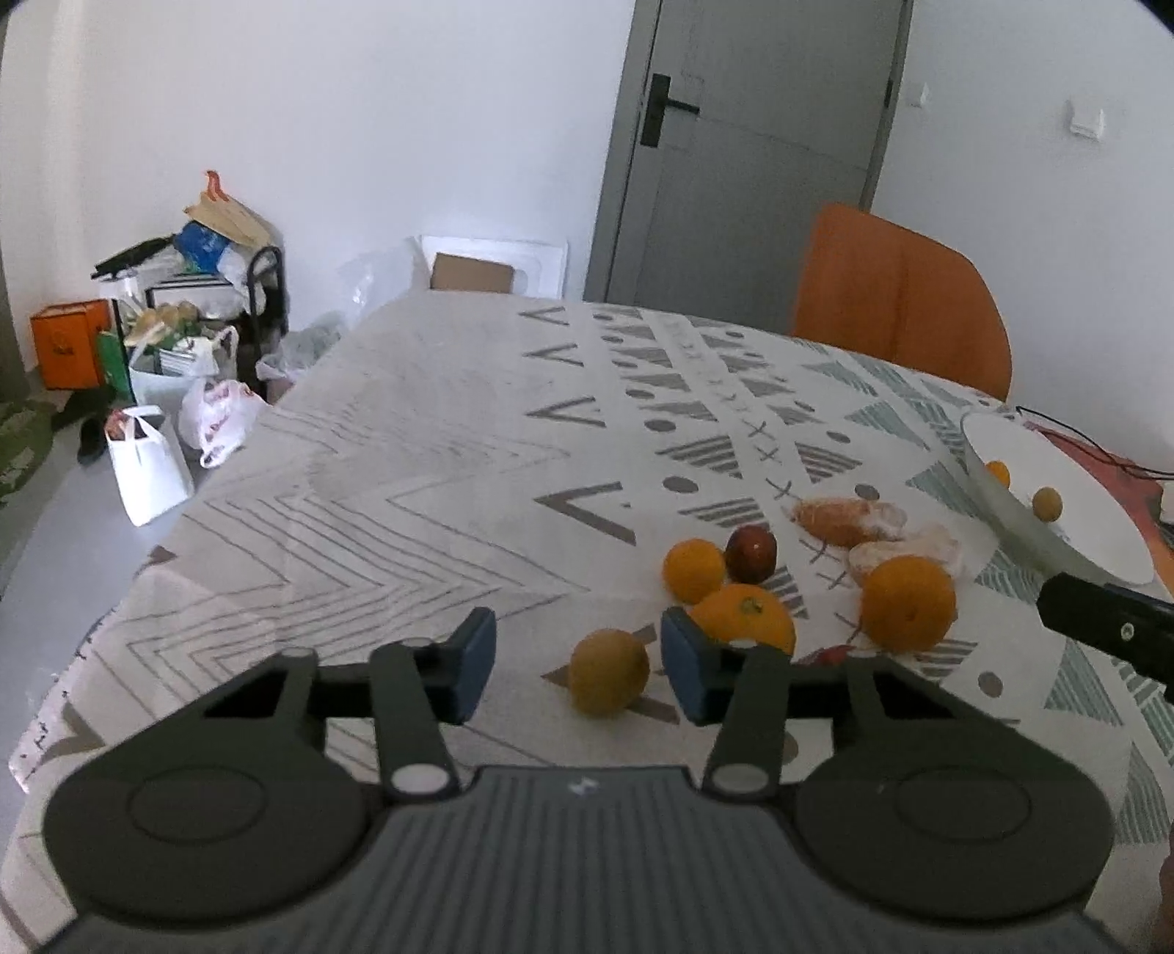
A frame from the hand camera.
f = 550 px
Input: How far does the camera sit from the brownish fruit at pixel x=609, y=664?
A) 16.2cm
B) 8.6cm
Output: A
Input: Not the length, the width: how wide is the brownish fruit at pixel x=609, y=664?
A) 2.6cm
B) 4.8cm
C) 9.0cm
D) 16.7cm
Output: A
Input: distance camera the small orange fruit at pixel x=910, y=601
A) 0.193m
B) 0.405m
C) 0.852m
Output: A
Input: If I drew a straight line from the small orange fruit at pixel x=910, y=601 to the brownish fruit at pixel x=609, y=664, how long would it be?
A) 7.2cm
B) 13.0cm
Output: B
